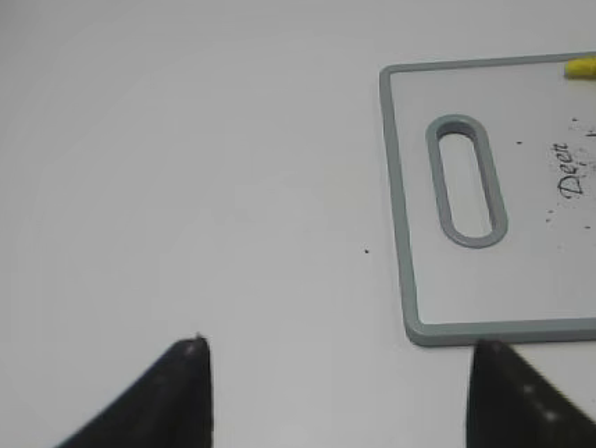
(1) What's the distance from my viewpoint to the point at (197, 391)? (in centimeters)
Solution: 10.9 cm.
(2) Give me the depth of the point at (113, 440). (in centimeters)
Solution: 8.5 cm.
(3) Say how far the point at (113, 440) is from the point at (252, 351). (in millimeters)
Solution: 294 mm.
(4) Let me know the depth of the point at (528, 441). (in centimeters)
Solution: 8.9 cm.
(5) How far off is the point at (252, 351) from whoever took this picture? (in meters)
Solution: 0.376 m.
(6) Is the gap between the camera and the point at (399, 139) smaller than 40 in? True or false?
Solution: True.
